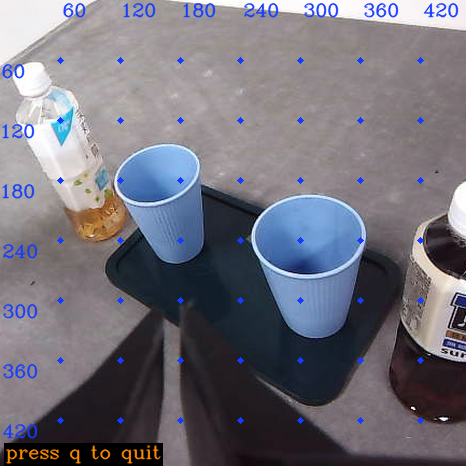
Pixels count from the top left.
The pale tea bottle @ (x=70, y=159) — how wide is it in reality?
approximately 5.7cm
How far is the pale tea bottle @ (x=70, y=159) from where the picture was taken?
approximately 48.6cm
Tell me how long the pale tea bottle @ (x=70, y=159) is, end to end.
approximately 20.9cm
